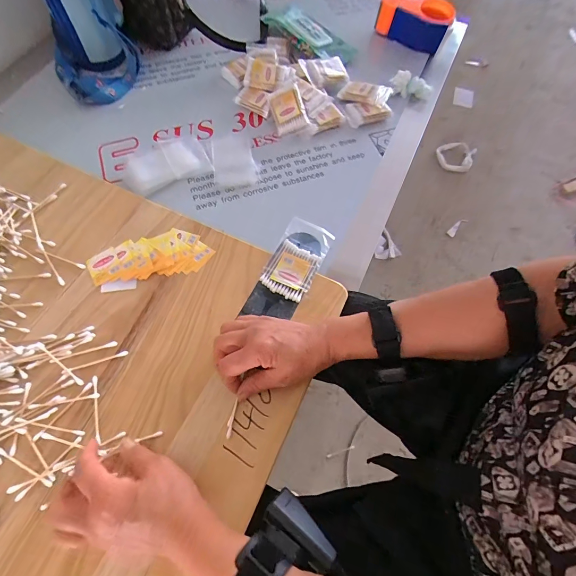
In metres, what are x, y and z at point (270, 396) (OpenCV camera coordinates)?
(-0.019, 0.121, 0.365)

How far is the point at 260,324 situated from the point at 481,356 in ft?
0.730

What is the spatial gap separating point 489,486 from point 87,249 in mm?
505

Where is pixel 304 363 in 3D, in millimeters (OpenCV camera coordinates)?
(17, 77, 338)

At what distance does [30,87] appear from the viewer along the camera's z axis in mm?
618

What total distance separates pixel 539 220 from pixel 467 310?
1.091 m

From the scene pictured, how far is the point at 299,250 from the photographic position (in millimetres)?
444

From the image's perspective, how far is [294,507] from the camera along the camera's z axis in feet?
0.984

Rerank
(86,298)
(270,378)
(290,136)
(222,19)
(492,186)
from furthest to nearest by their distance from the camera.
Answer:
(492,186) > (222,19) > (290,136) > (86,298) > (270,378)

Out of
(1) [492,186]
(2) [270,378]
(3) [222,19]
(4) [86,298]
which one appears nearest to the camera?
(2) [270,378]

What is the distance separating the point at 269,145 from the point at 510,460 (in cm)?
56.1

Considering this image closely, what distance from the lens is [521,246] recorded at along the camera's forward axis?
110.3cm

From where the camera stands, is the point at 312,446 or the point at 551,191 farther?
the point at 551,191

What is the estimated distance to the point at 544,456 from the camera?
0.202 metres

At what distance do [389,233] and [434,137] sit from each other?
0.531 metres

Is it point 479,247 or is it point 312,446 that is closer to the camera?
point 312,446

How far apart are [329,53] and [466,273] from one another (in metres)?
0.781

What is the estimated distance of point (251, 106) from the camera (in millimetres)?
624

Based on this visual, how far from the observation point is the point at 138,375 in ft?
1.220

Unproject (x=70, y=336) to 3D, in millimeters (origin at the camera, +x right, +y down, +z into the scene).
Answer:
(-253, 57, 382)

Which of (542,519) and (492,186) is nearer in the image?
(542,519)

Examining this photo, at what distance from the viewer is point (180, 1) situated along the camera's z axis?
24.38 inches

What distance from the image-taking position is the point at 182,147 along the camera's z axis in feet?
1.897
